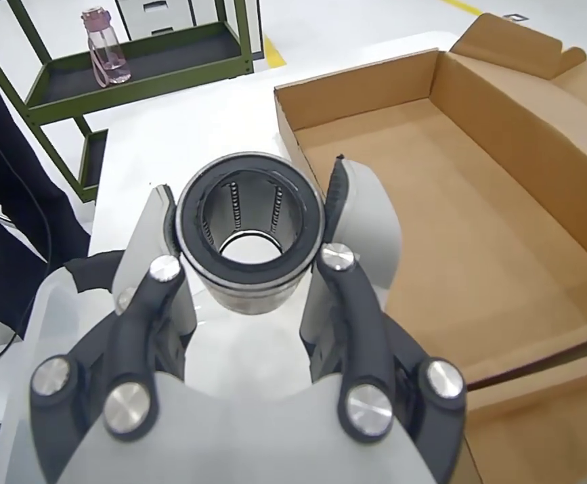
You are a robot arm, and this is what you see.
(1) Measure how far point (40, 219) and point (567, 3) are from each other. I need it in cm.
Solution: about 266.6 centimeters
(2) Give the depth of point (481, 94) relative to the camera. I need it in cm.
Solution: about 32.8 centimeters
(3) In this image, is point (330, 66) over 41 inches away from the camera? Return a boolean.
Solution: false
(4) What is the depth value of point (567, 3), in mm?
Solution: about 1628 millimeters
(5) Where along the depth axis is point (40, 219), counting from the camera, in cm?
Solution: about 65.6 centimeters
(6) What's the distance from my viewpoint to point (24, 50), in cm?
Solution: about 205.7 centimeters
